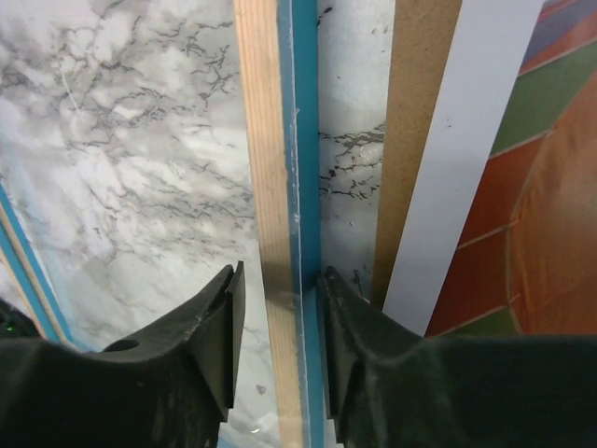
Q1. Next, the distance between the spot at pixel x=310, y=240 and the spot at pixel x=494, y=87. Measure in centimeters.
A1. Approx. 7.4 centimeters

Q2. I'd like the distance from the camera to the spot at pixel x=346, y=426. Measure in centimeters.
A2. Approx. 8.1 centimeters

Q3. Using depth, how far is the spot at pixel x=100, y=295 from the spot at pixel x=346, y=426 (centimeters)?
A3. Approx. 28.1 centimeters

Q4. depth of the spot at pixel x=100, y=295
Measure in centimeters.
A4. Approx. 30.0 centimeters

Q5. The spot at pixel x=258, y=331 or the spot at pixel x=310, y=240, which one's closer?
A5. The spot at pixel x=310, y=240

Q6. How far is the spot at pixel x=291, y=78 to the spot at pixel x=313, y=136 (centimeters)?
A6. Approx. 2.3 centimeters

